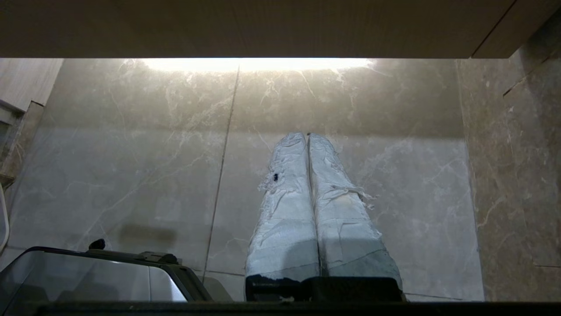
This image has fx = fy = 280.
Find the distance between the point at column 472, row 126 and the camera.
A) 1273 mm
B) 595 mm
B)
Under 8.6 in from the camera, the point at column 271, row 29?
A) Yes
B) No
B)
